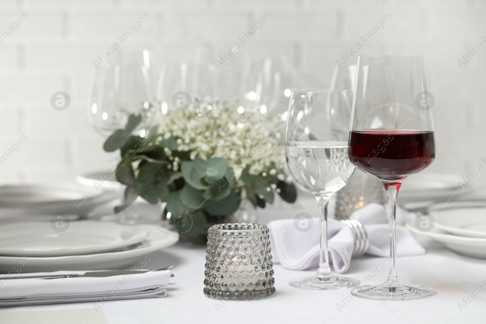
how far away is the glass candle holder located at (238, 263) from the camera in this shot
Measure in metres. ~0.723 m
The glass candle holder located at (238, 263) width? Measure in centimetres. ~7.3 cm
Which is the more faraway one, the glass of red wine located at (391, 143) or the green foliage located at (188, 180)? The green foliage
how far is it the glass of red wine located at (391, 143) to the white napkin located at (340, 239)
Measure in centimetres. ~15.4 cm
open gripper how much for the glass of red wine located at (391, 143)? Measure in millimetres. ~82 mm
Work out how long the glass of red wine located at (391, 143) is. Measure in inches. ~9.2 in
